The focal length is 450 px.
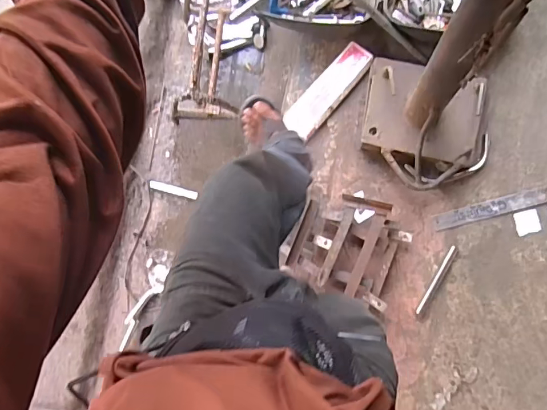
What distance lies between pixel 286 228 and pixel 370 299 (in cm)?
49.1

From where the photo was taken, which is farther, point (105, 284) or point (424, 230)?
point (105, 284)

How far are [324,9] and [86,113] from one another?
1160 millimetres

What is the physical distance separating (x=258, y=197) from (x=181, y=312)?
0.276 metres

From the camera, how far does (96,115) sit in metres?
0.283

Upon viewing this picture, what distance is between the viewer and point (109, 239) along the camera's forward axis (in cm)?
29.0

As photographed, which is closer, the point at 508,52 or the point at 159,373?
the point at 159,373

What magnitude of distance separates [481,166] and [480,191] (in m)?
0.071

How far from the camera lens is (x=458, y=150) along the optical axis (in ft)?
3.864

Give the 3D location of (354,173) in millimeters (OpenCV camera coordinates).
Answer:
(232, -92, 1279)

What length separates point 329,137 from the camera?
1.281m

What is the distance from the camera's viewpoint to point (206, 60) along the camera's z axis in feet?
4.861

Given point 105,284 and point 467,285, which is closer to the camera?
point 467,285

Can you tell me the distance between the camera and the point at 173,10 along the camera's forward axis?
1.540 m

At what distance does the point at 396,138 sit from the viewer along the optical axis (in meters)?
1.201

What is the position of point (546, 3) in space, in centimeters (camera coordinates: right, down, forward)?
(76.1, -56.4, 124.4)

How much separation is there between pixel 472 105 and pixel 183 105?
0.838 m

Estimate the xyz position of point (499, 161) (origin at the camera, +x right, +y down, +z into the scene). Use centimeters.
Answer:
(62.4, -12.0, 123.5)

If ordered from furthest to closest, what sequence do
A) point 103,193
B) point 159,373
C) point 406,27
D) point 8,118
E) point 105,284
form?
point 105,284, point 406,27, point 159,373, point 103,193, point 8,118

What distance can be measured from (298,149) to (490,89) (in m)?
0.606

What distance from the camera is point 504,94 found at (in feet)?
4.042

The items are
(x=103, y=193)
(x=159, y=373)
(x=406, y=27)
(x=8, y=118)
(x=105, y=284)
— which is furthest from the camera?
(x=105, y=284)

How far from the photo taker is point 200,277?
1.813 ft
